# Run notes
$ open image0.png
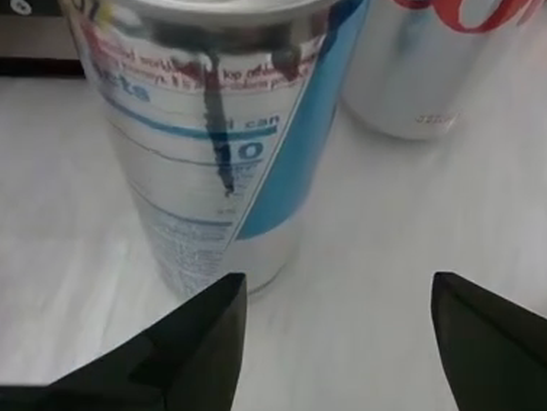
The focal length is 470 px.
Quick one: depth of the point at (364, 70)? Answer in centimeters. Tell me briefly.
Roughly 19.3 centimetres from the viewpoint.
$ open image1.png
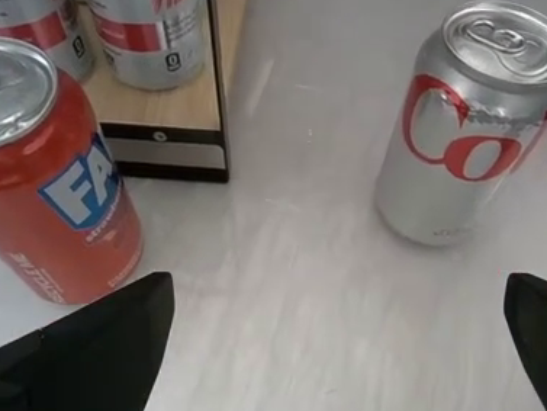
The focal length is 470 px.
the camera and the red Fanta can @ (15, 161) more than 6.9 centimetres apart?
yes
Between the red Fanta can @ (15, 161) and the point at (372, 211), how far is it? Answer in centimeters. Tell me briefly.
Somewhere around 19.7 centimetres.
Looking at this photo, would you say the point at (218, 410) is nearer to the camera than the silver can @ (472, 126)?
no
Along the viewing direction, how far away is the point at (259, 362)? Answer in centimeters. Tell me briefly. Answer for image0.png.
I'd say 16.8 centimetres.
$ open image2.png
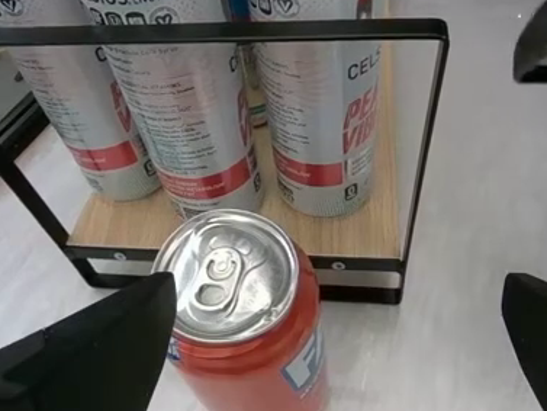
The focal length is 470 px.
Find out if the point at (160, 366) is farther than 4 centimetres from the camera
yes
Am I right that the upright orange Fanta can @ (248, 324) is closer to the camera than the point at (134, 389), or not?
no
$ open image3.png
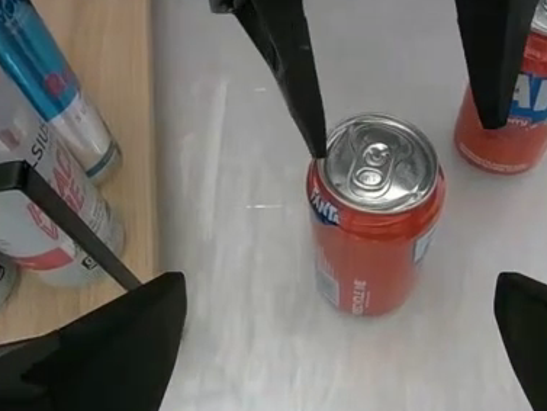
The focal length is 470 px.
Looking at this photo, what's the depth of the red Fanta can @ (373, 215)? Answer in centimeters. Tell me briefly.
Its depth is about 19.4 centimetres.
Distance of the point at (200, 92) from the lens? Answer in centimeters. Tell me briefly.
The point at (200, 92) sits about 41.6 centimetres away.
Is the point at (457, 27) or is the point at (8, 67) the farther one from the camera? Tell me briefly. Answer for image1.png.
Probably the point at (457, 27).
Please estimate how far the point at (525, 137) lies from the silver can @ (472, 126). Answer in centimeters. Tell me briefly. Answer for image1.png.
About 2.4 centimetres apart.
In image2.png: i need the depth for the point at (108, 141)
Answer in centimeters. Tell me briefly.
Its depth is about 25.9 centimetres.
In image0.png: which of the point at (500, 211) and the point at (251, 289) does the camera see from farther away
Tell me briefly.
Probably the point at (500, 211).
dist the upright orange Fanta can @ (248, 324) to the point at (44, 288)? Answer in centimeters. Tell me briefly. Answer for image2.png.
I get 22.4 centimetres.
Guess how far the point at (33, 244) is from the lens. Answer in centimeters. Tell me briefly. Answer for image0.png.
Approximately 18.1 centimetres.
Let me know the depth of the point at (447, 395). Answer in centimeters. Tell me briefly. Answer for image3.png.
I'd say 26.5 centimetres.
